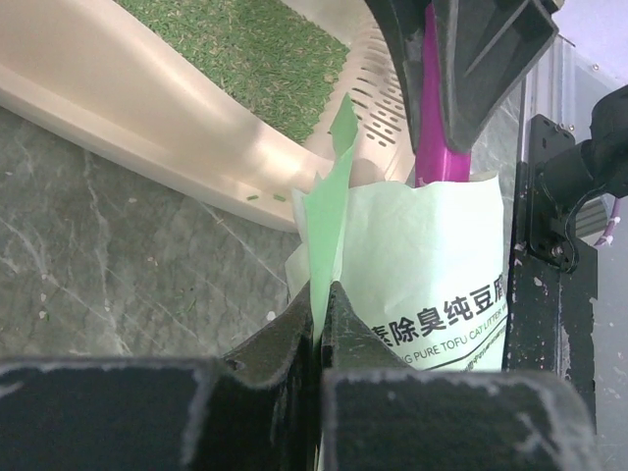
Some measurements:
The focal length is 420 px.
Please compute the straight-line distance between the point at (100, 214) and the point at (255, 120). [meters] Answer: 0.142 meters.
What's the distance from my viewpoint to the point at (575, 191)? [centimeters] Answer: 43.8 centimeters.
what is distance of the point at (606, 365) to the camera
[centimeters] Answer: 42.8 centimeters.
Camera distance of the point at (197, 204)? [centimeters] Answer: 33.1 centimeters.
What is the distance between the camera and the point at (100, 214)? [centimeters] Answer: 30.4 centimeters.
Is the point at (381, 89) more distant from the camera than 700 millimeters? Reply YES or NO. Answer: NO.
